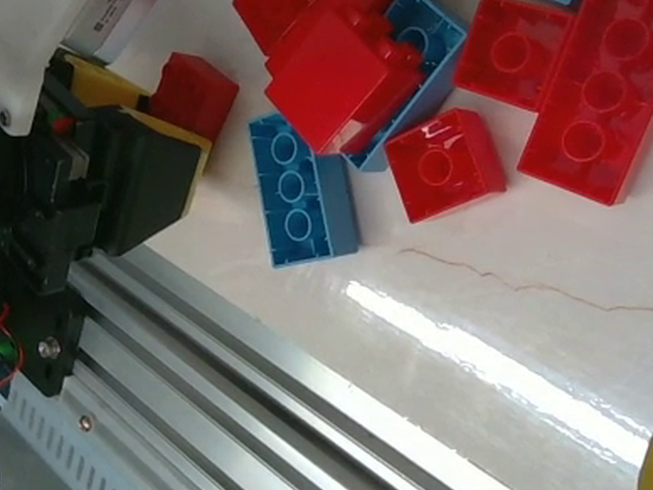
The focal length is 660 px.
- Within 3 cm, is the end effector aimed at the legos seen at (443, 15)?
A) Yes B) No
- B)
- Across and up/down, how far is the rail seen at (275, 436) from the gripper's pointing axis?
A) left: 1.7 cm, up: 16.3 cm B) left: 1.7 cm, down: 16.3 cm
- B)
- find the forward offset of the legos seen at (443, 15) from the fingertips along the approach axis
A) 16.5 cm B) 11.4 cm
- A)
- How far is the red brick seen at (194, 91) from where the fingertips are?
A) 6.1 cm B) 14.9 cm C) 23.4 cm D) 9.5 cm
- C)
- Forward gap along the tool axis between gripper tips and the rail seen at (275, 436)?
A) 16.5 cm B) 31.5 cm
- A)
